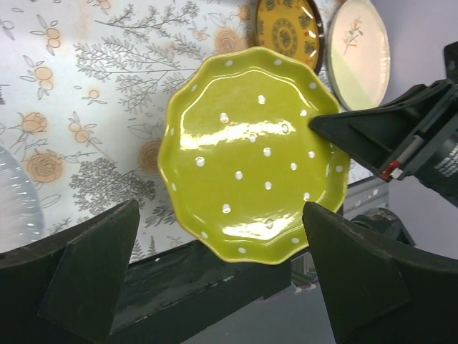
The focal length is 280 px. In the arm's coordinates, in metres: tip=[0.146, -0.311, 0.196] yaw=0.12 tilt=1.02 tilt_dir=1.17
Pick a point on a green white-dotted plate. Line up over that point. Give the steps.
Green white-dotted plate: at (244, 161)
Where the gripper would land: (113, 185)
Gap right in the picture ≈ 0.089 m
Gap up in the picture ≈ 0.025 m
Picture right, in the arm's axes = (cos(yaw), sin(yaw)) = (cos(0.12), sin(0.12)) = (0.993, 0.120)
Picture up, in the arm's axes = (-sin(yaw), cos(yaw)) = (-0.120, 0.993)
Move = gap right * picture right + gap up * picture up = 0.089 * (0.993, 0.120) + 0.025 * (-0.120, 0.993) = (0.085, 0.036) m
Target = tip + move = (0.146, -0.311) + (0.085, 0.036) = (0.231, -0.275) m
Distance to move = sqrt(0.085^2 + 0.036^2) = 0.092 m
Lined up before moving (within 0.02 m)? 0.092 >= 0.02, so no
